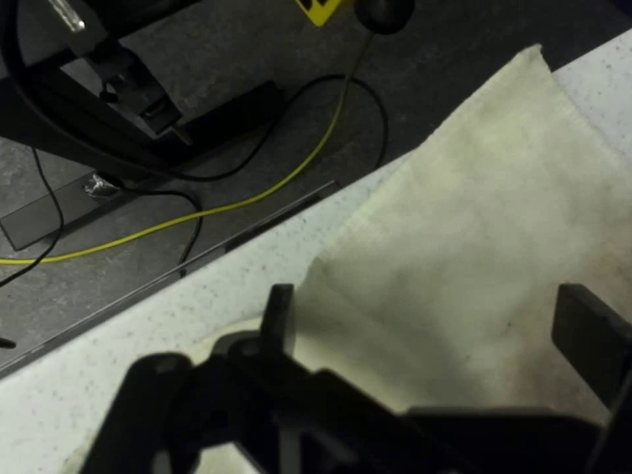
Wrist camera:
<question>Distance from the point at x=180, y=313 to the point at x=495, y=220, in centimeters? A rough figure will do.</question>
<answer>14 centimeters</answer>
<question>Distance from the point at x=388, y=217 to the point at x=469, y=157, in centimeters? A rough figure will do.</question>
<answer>5 centimeters</answer>
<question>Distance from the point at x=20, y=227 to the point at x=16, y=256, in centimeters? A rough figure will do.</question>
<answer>8 centimeters</answer>
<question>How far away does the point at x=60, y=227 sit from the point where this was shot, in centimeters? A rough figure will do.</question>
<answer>98 centimeters</answer>
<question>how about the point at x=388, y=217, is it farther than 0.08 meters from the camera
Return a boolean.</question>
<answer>true</answer>
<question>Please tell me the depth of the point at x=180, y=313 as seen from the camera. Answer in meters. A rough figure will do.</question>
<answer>0.20 meters</answer>
